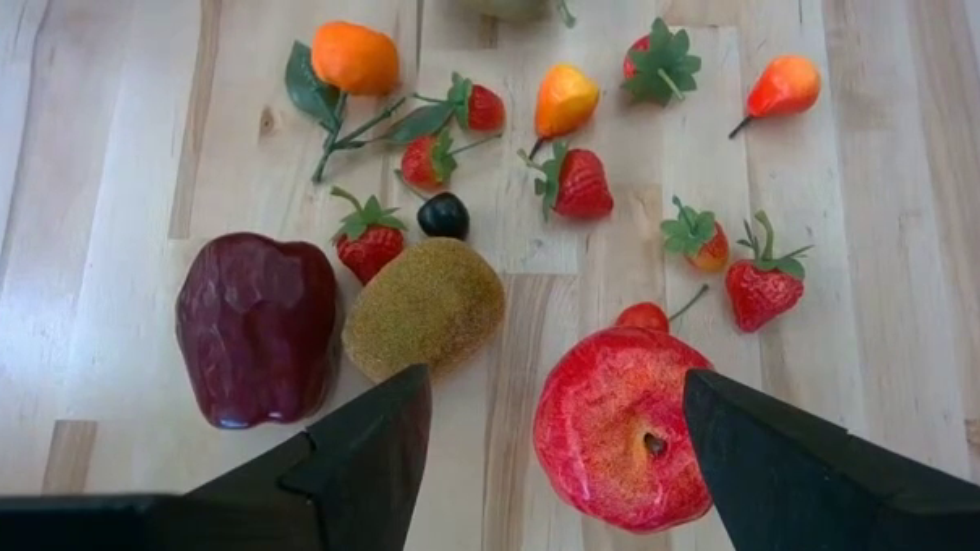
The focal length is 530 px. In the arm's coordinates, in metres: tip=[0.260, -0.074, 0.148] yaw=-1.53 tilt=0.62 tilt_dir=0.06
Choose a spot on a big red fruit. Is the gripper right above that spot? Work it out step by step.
Big red fruit: at (619, 425)
Where the gripper would land: (544, 413)
Offset right in the picture: about 0.026 m
Offset up in the picture: about -0.005 m
Picture right, in the arm's axes = (cos(yaw), sin(yaw)) = (cos(-1.53), sin(-1.53)) = (0.041, -0.999)
Picture up, in the arm's axes = (-sin(yaw), cos(yaw)) = (0.999, 0.041)
Move = offset right * picture right + offset up * picture up = 0.026 * (0.041, -0.999) + (-0.005) * (0.999, 0.041) = (-0.004, -0.026) m
Target = tip + move = (0.260, -0.074) + (-0.004, -0.026) = (0.256, -0.100) m
Distance to move = sqrt((-0.004)^2 + (-0.026)^2) = 0.026 m
Lined up (within 0.02 m)? 0.026 >= 0.02, so no
